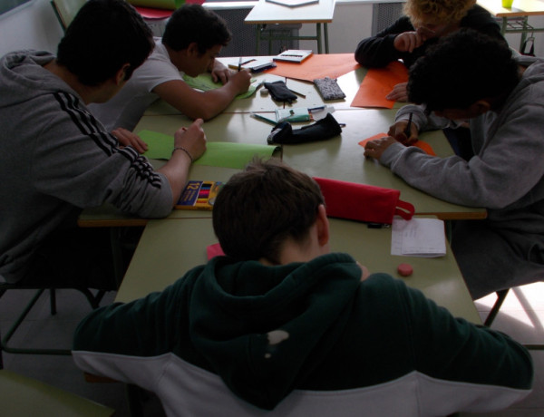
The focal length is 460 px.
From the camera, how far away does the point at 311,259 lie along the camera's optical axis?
29.6 inches

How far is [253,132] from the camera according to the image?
1.86 m

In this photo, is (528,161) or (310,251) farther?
(528,161)

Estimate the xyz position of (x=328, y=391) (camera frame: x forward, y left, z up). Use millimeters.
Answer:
(700, -86, -277)

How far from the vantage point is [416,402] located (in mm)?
722

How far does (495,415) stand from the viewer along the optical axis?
1.64 meters

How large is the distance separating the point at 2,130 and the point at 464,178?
4.26ft

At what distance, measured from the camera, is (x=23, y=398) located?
104cm

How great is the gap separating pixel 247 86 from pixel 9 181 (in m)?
1.23

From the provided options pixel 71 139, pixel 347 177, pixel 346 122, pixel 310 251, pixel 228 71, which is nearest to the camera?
pixel 310 251

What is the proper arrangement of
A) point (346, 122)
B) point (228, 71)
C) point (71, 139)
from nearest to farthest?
point (71, 139) → point (346, 122) → point (228, 71)

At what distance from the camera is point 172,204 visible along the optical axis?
4.59 feet

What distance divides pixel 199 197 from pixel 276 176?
66 cm

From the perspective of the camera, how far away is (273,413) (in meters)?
0.72

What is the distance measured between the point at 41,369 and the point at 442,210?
168 cm

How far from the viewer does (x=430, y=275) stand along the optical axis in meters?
1.12

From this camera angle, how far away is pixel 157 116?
204 centimetres

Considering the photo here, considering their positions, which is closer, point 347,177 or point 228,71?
point 347,177

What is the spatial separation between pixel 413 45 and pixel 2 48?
2.71m

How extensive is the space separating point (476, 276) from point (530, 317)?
748 mm

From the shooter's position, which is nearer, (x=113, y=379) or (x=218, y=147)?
(x=113, y=379)

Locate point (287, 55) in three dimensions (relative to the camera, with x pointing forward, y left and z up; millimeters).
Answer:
(2635, -91, 873)

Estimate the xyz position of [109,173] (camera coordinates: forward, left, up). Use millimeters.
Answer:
(1281, 452, 97)
